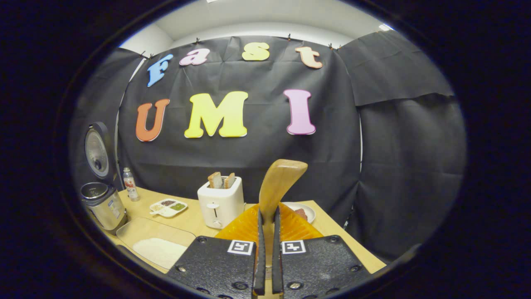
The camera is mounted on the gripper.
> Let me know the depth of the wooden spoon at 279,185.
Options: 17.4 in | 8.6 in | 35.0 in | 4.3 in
4.3 in
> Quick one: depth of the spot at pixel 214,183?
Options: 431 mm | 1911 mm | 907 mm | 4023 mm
431 mm
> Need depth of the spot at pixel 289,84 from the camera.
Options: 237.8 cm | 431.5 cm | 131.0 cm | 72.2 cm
72.2 cm
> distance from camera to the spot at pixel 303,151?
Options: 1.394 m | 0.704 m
0.704 m
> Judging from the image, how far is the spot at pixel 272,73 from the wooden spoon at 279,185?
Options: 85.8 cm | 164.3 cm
85.8 cm
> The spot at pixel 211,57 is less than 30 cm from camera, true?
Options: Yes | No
No
